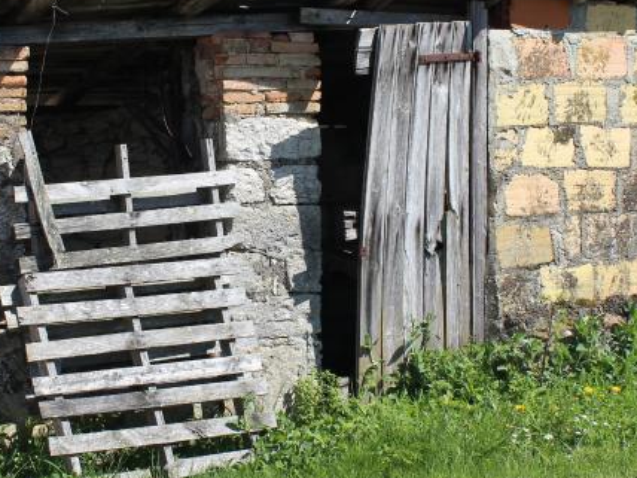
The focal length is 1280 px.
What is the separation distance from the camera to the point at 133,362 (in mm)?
7021

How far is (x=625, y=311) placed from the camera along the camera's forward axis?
8.38m

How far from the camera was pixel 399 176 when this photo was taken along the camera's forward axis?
770cm

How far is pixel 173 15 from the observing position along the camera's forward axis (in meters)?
7.40

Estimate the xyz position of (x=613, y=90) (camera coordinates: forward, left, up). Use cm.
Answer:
(836, -190, 96)

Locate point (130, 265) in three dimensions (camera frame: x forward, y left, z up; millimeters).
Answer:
(7050, 1037, -147)

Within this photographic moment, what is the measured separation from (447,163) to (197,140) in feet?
5.04

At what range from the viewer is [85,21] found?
288 inches

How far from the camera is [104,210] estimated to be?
8.58 metres

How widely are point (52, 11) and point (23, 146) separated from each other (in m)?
0.81

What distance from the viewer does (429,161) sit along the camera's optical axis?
7.74 metres

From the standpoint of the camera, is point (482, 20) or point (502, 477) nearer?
point (502, 477)

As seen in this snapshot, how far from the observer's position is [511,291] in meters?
7.95

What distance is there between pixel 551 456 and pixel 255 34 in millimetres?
2865

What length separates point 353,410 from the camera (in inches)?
288

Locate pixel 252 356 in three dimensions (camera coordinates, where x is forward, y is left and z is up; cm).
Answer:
(704, 36, -64)

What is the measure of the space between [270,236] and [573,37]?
7.85 feet

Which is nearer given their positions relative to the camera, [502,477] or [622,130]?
[502,477]

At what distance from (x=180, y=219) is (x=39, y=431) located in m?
1.36

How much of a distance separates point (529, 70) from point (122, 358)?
120 inches
